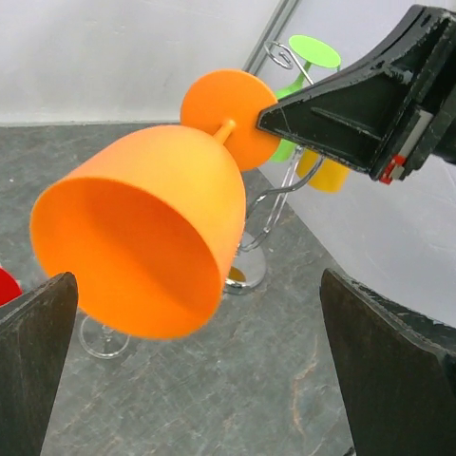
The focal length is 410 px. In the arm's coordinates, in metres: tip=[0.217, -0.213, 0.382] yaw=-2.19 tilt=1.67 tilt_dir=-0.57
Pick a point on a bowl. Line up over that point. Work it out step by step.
Bowl: at (140, 237)
Spot straight below the gripper: (159, 338)
Gap right in the image ≈ -0.019 m
Gap up in the image ≈ 0.035 m
Image right, in the arm's axes = (cos(yaw), sin(yaw)) = (cos(-2.19), sin(-2.19)) = (-0.580, -0.814)
Image up, in the arm's axes = (-sin(yaw), cos(yaw)) = (0.814, -0.580)
Move = gap right × image right + gap up × image up = -0.019 × (-0.580, -0.814) + 0.035 × (0.814, -0.580) = (0.040, -0.005) m
Goal = tip + move = (0.217, -0.213) + (0.040, -0.005) = (0.257, -0.218) m
Length of the move = √(0.040² + (-0.005)²) = 0.040 m
Lined up before moving (within 0.02 m)? 0.040 ≥ 0.02, so no
